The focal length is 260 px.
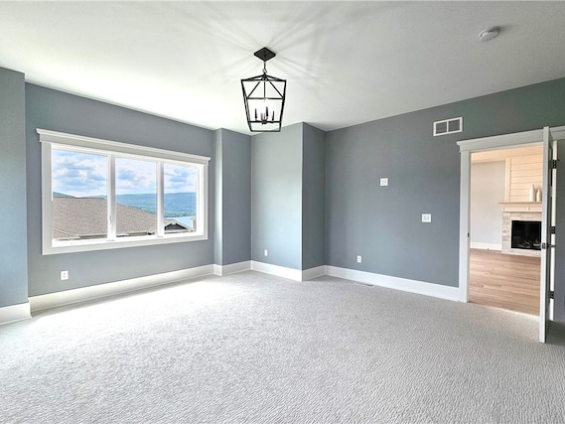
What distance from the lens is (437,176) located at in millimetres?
3861

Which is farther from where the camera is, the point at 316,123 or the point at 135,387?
the point at 316,123

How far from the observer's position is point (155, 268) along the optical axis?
4.40 meters

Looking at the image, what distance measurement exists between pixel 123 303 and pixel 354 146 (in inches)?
172

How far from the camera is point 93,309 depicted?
3.32m

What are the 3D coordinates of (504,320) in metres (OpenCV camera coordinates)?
(2.56, 1.25, 3.02)

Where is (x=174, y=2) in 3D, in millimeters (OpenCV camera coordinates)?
(-789, -1531, 1931)

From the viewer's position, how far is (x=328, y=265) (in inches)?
201

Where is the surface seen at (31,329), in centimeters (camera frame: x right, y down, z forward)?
(-263, 123, 278)

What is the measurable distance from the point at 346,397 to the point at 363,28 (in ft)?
9.22

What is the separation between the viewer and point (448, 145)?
12.4ft

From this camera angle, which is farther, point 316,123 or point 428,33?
point 316,123

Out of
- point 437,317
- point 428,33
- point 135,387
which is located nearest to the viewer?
point 135,387

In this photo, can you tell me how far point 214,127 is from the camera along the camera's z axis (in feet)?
16.5

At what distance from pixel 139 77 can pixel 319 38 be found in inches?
83.5

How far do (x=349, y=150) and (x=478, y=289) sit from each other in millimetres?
3089

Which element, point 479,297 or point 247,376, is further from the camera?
point 479,297

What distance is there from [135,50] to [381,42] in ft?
7.51

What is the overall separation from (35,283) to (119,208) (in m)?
1.35

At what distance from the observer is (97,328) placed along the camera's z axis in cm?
280

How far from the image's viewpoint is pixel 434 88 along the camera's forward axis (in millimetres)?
3259

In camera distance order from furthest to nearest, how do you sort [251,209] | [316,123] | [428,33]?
1. [251,209]
2. [316,123]
3. [428,33]

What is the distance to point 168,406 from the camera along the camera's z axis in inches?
67.1
